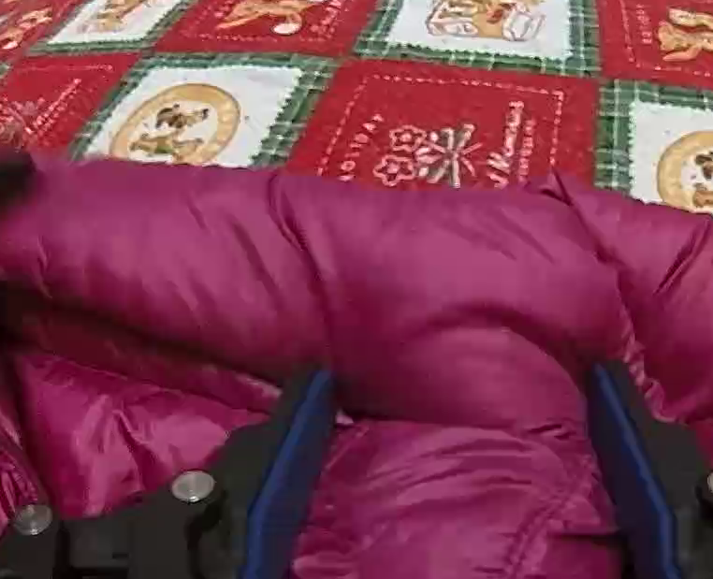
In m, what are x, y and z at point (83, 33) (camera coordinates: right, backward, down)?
(-0.158, -0.275, -0.136)

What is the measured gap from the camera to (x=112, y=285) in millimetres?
135

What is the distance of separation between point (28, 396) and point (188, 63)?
158 mm

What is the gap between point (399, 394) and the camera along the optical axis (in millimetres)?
118

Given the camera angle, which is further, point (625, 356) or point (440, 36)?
point (440, 36)

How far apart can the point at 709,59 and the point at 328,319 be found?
7.64 inches

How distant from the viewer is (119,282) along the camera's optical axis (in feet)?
0.441

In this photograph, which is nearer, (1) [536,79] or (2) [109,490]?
(2) [109,490]

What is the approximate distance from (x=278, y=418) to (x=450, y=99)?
133 millimetres

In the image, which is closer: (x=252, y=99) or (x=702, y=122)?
(x=702, y=122)

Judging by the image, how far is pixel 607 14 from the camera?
21.9 cm

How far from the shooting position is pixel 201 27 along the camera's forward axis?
0.251 m

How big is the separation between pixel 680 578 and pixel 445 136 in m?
0.150

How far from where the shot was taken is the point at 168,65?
233mm

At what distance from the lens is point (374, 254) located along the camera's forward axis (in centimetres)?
12.1

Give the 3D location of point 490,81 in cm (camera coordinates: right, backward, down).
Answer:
(4.7, -19.6, -7.5)

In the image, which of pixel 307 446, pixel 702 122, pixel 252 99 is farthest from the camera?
pixel 252 99

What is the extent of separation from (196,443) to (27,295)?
0.065m

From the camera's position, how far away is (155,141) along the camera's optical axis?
0.201m

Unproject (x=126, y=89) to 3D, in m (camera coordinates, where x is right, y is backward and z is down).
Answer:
(-0.103, -0.227, -0.083)

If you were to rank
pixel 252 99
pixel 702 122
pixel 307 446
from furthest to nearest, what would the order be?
pixel 252 99 > pixel 702 122 > pixel 307 446

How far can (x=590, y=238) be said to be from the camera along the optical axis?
4.81 inches

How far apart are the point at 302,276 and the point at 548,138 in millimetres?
99
